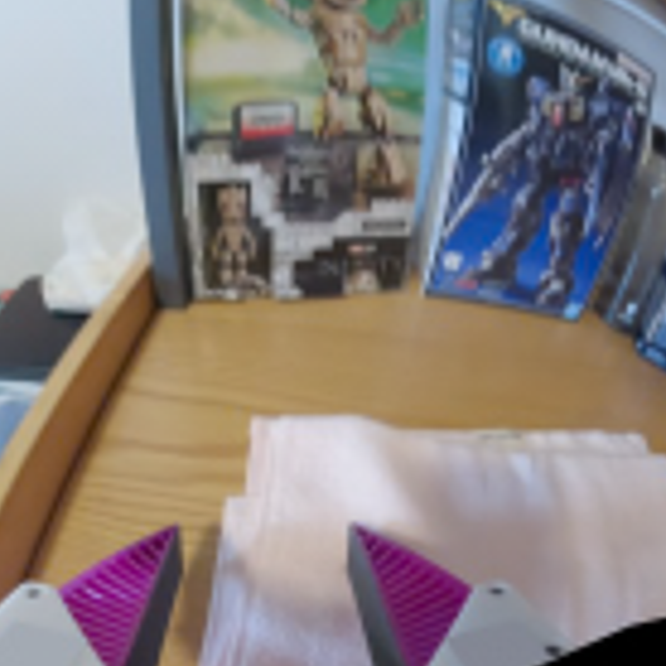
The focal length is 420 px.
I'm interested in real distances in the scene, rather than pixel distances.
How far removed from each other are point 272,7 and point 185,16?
0.063 m

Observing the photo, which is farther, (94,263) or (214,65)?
(94,263)

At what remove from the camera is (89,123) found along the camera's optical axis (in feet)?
1.461

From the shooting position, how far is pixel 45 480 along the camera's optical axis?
19.1cm

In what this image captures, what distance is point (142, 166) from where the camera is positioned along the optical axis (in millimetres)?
274

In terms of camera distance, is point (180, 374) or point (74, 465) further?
point (180, 374)

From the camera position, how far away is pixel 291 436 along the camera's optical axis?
0.812ft

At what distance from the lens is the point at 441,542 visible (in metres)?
0.198

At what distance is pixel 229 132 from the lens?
0.286 meters

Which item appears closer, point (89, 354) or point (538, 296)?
point (89, 354)

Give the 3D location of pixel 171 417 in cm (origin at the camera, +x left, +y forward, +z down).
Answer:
(10.7, 26.3, 5.6)

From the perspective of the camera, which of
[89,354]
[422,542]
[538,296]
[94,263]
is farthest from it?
[94,263]

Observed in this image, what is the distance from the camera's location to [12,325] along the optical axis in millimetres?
470

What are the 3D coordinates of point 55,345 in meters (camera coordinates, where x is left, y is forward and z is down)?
(0.341, 0.443, 0.010)

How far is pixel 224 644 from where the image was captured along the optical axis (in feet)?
0.489

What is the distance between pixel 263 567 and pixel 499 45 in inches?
15.11

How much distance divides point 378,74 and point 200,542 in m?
0.346

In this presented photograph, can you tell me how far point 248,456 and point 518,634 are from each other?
0.656 feet

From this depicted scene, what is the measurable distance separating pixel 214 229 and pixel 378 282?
15.7 centimetres

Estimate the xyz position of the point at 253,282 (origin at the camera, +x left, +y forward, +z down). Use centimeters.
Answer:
(6.8, 36.1, -4.5)

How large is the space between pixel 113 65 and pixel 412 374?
1.643 ft

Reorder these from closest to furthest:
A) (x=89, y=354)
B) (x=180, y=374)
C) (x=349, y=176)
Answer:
(x=89, y=354)
(x=180, y=374)
(x=349, y=176)

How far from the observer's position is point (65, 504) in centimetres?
19.9
